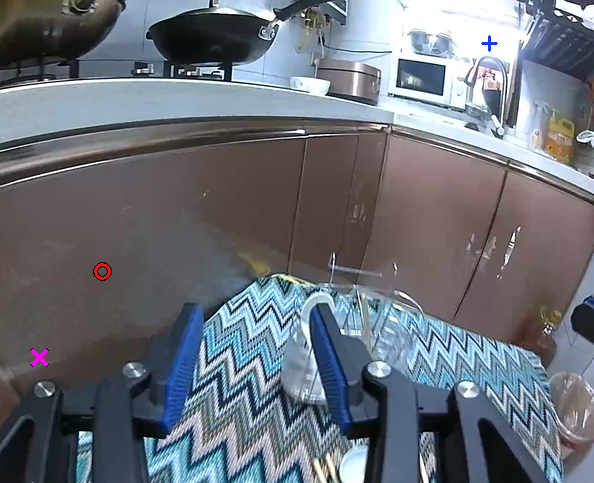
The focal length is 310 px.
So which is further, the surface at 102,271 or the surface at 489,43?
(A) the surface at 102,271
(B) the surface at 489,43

B

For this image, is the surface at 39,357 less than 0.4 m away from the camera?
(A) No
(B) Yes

B

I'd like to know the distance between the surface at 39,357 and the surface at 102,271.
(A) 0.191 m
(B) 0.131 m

B

